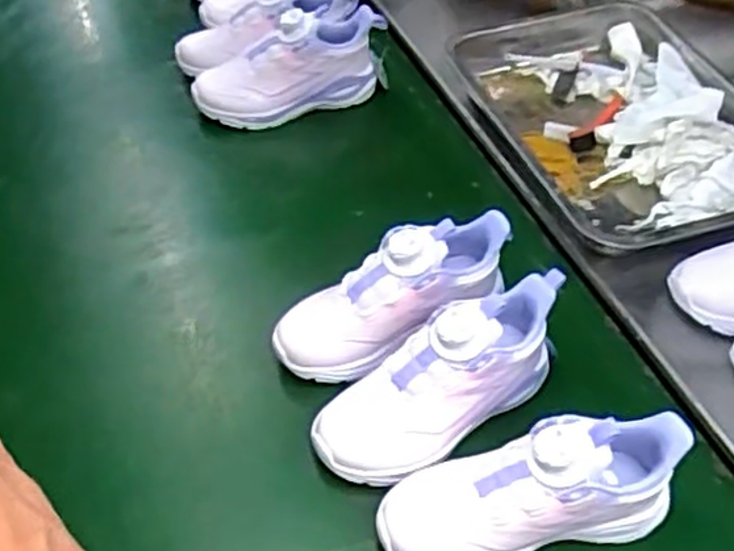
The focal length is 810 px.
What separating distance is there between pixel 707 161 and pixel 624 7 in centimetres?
25.4

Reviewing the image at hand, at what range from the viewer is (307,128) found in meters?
0.97

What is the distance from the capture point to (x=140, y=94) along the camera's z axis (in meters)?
1.05

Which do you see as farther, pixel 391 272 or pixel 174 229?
pixel 174 229

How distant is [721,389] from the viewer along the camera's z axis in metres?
0.69

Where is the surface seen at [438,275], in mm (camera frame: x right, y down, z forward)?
(58, 0, 673)

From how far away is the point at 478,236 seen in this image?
0.71 meters

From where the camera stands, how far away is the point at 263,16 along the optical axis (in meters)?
0.97

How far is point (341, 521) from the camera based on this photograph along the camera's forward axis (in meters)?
0.62

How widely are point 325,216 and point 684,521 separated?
1.473 ft

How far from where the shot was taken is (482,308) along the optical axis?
2.051ft

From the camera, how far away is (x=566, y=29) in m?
0.95

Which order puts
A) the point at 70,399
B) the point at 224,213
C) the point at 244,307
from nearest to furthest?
the point at 70,399, the point at 244,307, the point at 224,213

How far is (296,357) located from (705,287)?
0.35m

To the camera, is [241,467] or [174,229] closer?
[241,467]

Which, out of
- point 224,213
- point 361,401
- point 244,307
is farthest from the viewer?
point 224,213

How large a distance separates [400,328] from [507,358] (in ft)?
0.32

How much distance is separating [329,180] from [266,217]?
91 mm

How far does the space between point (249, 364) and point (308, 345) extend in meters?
0.07

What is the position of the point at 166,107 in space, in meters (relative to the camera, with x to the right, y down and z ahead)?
(-0.260, -0.217, 1.027)

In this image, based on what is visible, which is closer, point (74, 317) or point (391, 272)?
point (391, 272)

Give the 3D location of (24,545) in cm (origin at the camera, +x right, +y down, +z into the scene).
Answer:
(-11.1, 8.7, 25.2)

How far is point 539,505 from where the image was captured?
0.55m
